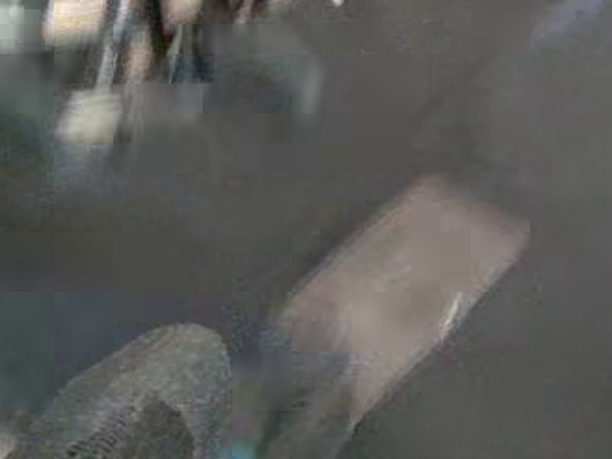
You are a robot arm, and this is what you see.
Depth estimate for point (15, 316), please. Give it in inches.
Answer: roughly 14.2 inches
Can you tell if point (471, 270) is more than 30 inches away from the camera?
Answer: nope
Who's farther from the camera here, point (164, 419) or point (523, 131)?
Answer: point (523, 131)
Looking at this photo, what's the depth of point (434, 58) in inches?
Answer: roughly 18.7 inches
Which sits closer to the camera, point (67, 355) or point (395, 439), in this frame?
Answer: point (395, 439)
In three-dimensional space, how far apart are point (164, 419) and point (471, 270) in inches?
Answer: roughly 10.8 inches
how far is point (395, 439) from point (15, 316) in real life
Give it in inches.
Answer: roughly 7.3 inches
